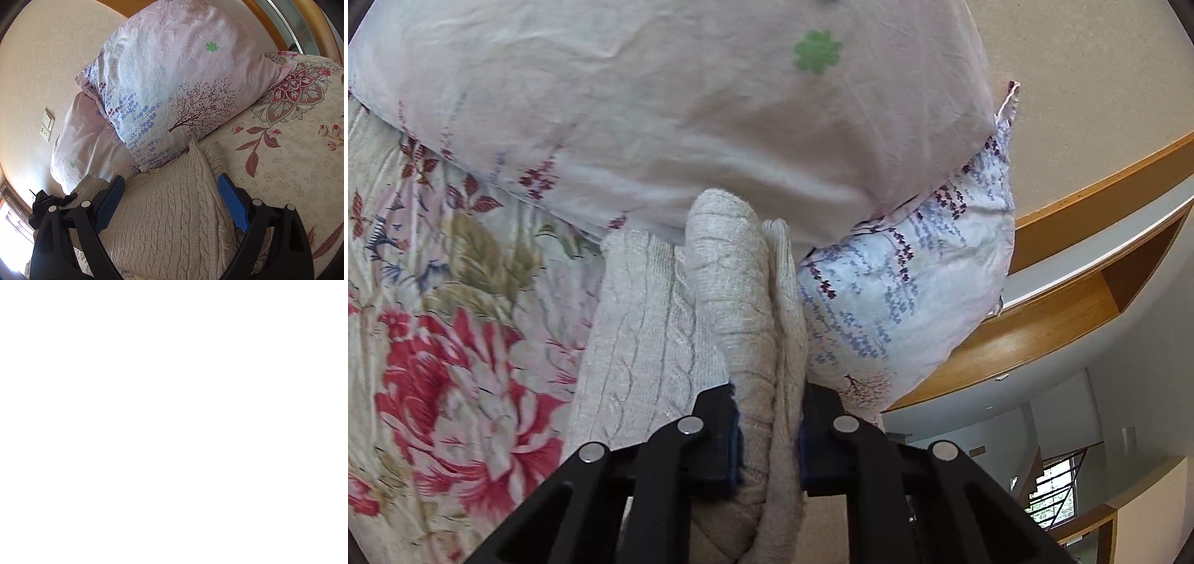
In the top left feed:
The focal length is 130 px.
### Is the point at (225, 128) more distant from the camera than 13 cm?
yes

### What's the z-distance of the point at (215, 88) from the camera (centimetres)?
about 19.9 cm

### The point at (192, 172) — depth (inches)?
about 7.9 in

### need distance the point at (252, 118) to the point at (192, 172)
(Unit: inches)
about 5.4 in

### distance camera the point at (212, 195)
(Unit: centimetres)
about 13.6 cm

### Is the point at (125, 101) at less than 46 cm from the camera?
yes

